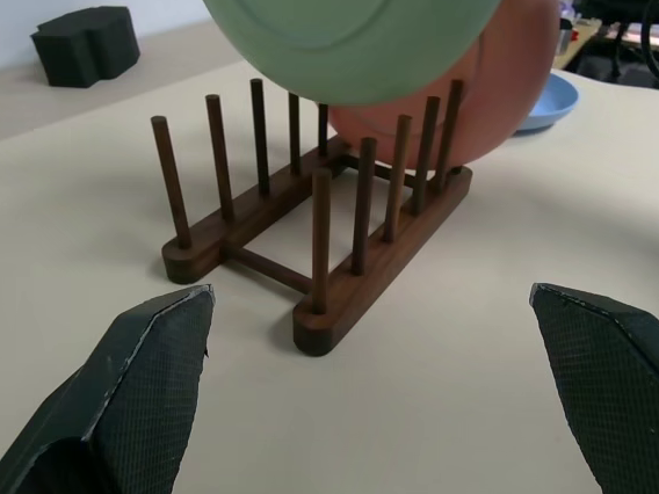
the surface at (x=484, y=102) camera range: 0.292 m
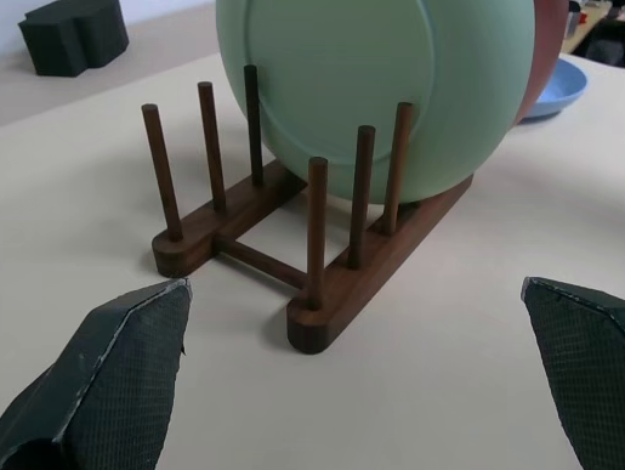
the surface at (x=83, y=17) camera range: 0.533 m
